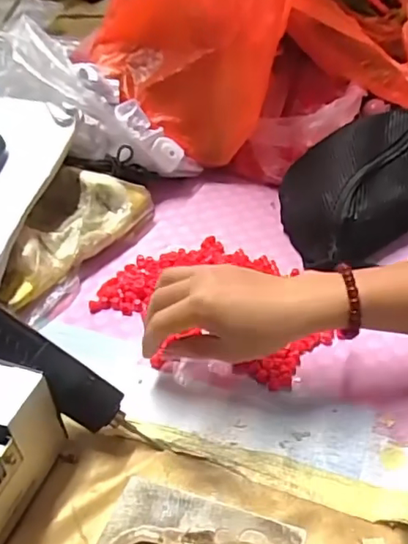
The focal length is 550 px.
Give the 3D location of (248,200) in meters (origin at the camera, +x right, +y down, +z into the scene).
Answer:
(0.052, -0.077, 0.621)

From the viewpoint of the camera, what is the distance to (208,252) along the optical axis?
536 millimetres

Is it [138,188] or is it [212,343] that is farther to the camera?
[138,188]

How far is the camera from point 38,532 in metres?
0.339

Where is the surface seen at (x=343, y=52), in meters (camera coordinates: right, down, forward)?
(0.170, -0.258, 0.674)

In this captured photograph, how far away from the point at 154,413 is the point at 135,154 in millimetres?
301

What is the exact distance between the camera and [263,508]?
1.117ft

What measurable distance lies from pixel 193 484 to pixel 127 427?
2.39 inches

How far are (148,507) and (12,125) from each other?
42.5 centimetres

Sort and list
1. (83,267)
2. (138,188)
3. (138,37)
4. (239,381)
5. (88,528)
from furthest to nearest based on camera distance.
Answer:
(138,37) > (138,188) > (83,267) > (239,381) > (88,528)

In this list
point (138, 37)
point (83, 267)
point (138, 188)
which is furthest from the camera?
point (138, 37)

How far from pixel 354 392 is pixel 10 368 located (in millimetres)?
246

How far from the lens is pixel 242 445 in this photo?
1.221 ft

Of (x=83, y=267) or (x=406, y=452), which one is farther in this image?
(x=83, y=267)

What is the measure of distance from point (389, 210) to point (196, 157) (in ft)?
0.756

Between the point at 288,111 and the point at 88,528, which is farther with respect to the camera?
the point at 288,111

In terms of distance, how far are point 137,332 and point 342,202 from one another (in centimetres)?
22.2

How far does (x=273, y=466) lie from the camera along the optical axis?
1.185 feet

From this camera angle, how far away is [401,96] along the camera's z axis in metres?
0.689

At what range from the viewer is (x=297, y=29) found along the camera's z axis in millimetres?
658

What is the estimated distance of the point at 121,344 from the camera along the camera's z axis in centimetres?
46.2

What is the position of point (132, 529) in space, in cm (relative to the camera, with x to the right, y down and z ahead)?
(-4.1, 15.2, 31.2)

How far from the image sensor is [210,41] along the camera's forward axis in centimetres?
65.5
